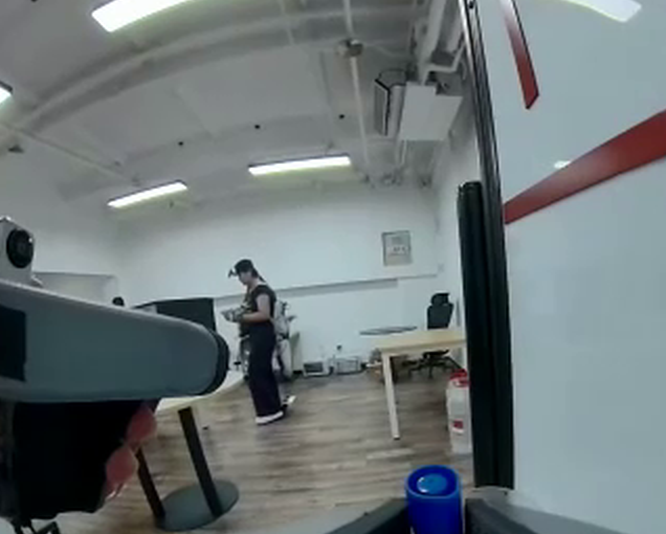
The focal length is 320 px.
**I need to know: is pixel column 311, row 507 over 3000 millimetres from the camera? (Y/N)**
N

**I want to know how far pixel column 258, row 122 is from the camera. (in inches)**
Somewhere near 151.8 inches.

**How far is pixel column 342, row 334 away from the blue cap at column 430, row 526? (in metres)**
4.833 metres or so.

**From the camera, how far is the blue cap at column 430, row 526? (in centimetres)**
7.3 centimetres.

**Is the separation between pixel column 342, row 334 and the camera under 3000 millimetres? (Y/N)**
N

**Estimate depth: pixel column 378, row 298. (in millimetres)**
It's 4726 millimetres away.

